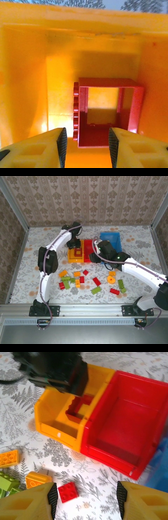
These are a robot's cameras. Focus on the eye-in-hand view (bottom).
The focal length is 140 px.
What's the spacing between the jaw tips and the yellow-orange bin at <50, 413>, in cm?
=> The gap is 26 centimeters.
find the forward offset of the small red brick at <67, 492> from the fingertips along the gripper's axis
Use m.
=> I'd say 0.13 meters.
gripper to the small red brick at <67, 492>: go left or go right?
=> I'm going with left.
